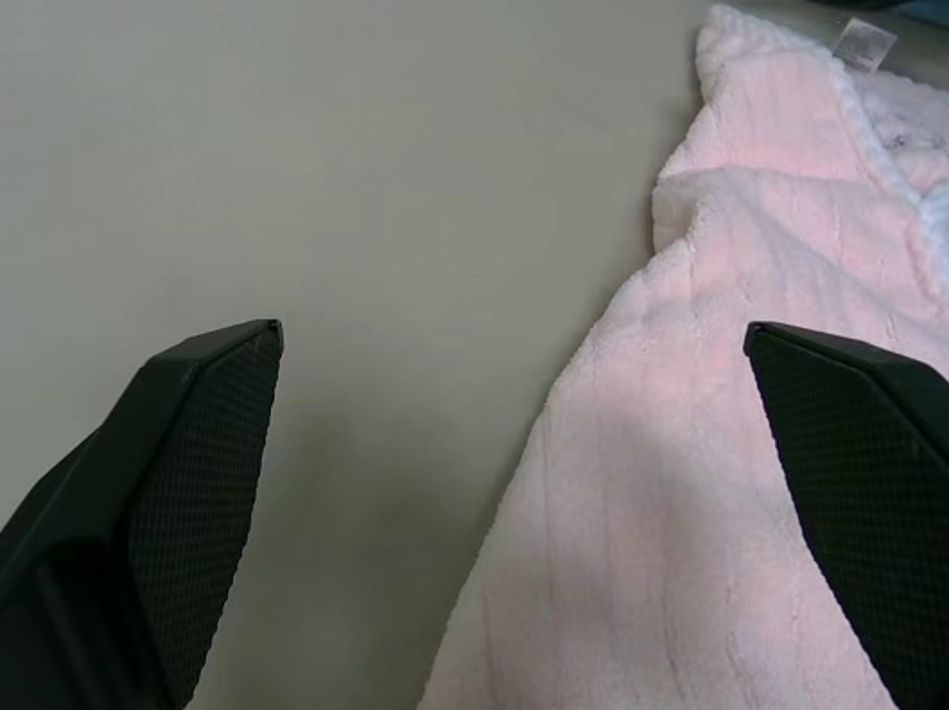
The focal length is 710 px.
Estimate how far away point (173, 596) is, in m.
0.07
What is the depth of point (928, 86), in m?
0.30
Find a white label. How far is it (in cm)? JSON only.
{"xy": [863, 43], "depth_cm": 30.9}
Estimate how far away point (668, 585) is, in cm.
13.3
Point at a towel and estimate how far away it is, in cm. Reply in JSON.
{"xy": [836, 201], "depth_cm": 22.2}
